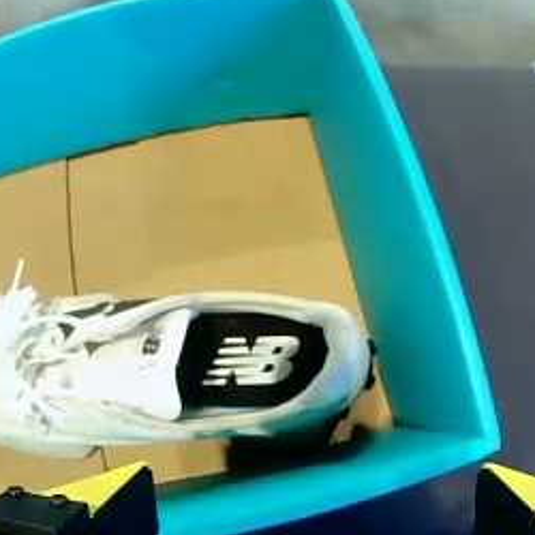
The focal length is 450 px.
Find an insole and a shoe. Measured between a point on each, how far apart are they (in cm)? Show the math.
Insole: pixel (242, 360), depth: about 21.4 cm
Shoe: pixel (71, 375), depth: about 20.4 cm
Offset across the image: about 9.0 cm
Depth offset = 21.4 - 20.4 = 1.0 cm
Straight-line distance = sqrt(offset across the image^2 + depth offset^2) = sqrt(9.0^2 + 1.0^2) = 9.1 cm
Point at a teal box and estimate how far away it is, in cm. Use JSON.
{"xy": [120, 71], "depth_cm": 26.3}
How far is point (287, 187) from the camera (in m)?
0.346
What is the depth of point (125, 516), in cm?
9.1
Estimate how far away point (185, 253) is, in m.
0.325
